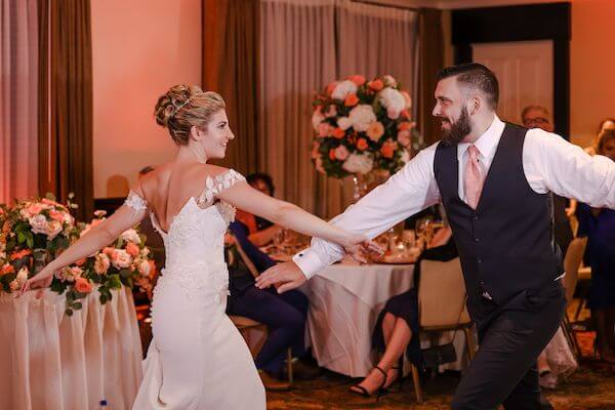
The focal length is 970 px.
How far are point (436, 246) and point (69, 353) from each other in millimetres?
2324

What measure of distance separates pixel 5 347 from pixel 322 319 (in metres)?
2.40

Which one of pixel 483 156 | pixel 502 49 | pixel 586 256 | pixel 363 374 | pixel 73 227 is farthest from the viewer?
pixel 502 49

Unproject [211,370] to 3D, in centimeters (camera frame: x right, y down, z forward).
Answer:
(-35, 60, 348)

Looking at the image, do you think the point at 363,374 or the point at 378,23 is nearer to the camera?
the point at 363,374

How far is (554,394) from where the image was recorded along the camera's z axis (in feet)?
19.2

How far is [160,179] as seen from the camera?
3.63 meters

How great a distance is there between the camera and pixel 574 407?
5.53 meters

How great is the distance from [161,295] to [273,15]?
5586 millimetres

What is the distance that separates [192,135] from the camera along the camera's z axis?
3.62 metres

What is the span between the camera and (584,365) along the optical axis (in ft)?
21.6

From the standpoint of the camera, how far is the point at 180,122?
142 inches

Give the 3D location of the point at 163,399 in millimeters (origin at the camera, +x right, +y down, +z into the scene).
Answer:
(-523, 706, 3516)

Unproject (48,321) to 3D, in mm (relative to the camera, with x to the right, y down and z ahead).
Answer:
(-1158, 520, 4328)

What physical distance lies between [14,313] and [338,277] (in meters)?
2.30

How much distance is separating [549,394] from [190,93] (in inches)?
130

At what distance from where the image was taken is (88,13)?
6.95 metres

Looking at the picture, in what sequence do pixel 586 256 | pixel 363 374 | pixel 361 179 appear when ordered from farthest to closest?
pixel 586 256, pixel 361 179, pixel 363 374

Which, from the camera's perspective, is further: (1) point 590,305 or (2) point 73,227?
(1) point 590,305

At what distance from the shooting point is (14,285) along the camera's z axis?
419cm

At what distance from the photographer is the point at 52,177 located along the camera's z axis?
22.2ft

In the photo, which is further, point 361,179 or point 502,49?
point 502,49

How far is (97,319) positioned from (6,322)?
1.37 ft
